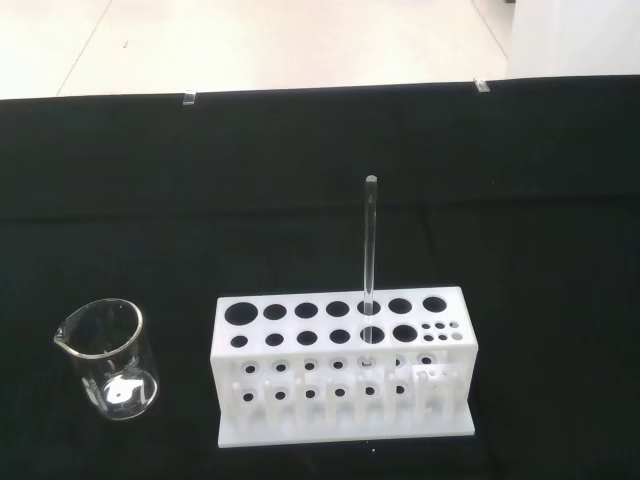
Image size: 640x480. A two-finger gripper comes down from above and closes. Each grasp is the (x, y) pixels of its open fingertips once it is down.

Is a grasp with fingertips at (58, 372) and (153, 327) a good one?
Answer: Yes

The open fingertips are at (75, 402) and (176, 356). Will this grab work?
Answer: No

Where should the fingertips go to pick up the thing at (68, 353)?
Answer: [[54, 370], [156, 329]]

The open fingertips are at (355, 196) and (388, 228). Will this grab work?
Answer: Yes

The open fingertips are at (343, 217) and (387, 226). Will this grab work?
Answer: Yes

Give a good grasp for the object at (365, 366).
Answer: [[361, 227], [362, 197]]

